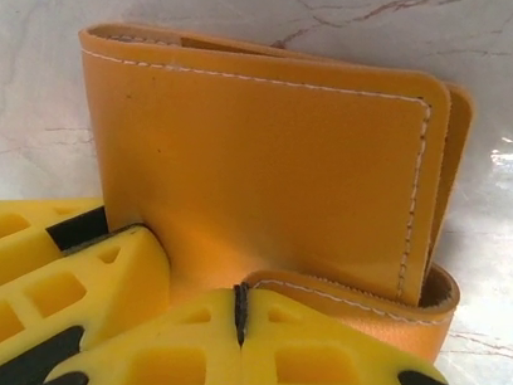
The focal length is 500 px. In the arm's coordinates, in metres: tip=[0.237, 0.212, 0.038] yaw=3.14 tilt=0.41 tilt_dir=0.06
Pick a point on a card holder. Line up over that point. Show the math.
Card holder: at (264, 169)
Where the gripper would land: (264, 273)
Gap right in the picture ≈ 0.000 m
Gap up in the picture ≈ 0.026 m
Picture right, in the arm's axes = (cos(yaw), sin(yaw)) = (cos(3.14), sin(3.14)) = (-1.000, 0.002)
Picture up, in the arm's axes = (-sin(yaw), cos(yaw)) = (-0.002, -1.000)
Move = gap right × picture right + gap up × picture up = 0.000 × (-1.000, 0.002) + 0.026 × (-0.002, -1.000) = (0.000, -0.026) m
New position = tip + move = (0.237, 0.212) + (0.000, -0.026) = (0.237, 0.186) m
Distance to move = √(0.000² + (-0.026)²) = 0.026 m
Lined up before the move (within 0.02 m)? 0.026 ≥ 0.02, so no
